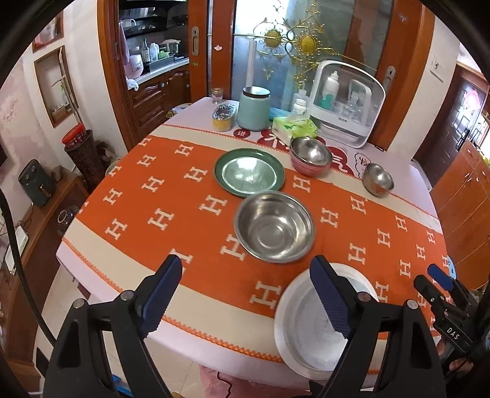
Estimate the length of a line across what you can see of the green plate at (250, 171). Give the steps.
True size: about 17.5 cm
Edges: (215, 178), (281, 164)
Size in pixels = sqrt((281 - 215)^2 + (178 - 164)^2) = 67 px
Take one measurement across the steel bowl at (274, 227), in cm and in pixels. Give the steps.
True size: about 15.3 cm
Edges: (235, 214), (314, 240)
Size in pixels = sqrt((314 - 235)^2 + (240 - 214)^2) = 83 px
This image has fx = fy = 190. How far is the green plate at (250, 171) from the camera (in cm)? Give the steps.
Depth = focal length * true size / size in pixels = 190 * 17.5 / 67 = 49.6 cm
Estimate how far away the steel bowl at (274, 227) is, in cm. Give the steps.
Depth = focal length * true size / size in pixels = 190 * 15.3 / 83 = 35.0 cm
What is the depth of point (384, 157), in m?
0.62
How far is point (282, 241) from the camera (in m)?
0.37
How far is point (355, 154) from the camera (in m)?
0.60
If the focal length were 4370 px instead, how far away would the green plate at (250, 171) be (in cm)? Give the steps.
Depth = focal length * true size / size in pixels = 4370 * 17.5 / 67 = 1141.4 cm
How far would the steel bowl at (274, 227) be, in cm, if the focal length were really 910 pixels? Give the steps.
Depth = focal length * true size / size in pixels = 910 * 15.3 / 83 = 167.7 cm
